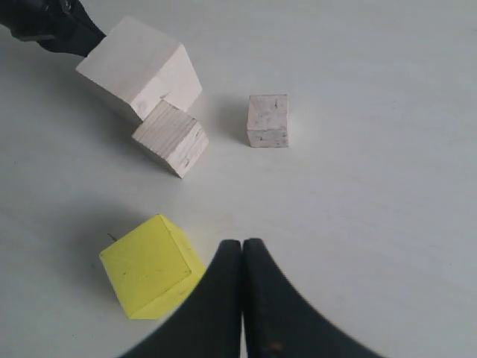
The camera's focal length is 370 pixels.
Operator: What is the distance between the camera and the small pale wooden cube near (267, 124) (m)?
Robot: about 0.353 m
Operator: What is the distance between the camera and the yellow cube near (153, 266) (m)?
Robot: about 0.297 m
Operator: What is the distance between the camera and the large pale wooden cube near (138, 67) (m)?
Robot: about 0.354 m
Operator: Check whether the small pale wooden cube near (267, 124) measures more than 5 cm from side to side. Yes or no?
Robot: no
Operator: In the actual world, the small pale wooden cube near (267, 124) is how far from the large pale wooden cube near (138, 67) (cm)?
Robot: about 13.6 cm
